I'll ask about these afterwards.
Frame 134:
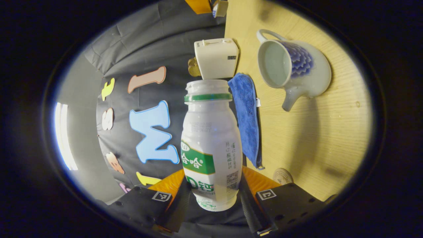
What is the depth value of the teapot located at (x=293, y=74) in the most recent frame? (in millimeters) 60
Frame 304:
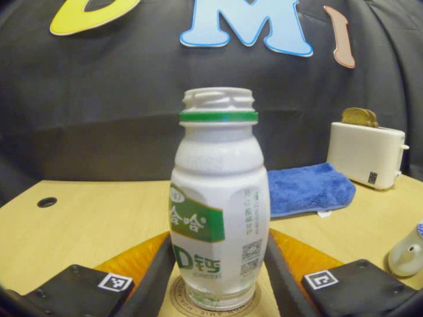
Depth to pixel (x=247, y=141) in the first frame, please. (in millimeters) 325
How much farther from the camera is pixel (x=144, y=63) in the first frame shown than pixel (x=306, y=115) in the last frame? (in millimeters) 75
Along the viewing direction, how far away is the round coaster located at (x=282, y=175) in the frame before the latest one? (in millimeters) 172
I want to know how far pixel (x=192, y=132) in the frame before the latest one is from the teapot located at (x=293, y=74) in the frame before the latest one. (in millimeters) 101
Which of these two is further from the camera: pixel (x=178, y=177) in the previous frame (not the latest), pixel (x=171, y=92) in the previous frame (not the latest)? pixel (x=171, y=92) in the previous frame (not the latest)
